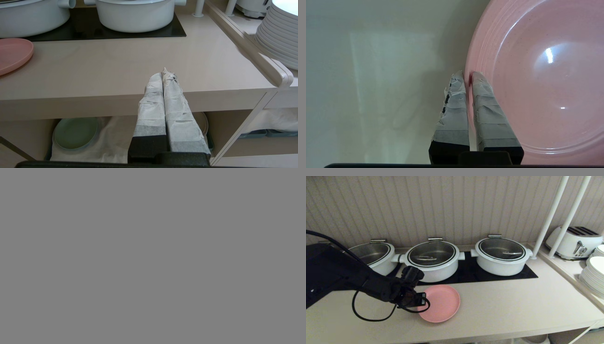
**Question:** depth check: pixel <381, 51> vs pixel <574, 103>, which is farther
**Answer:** Pixel <574, 103>

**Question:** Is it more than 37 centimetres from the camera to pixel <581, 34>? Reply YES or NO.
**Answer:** NO

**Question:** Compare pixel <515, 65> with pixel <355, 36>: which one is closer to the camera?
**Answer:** Pixel <355, 36>

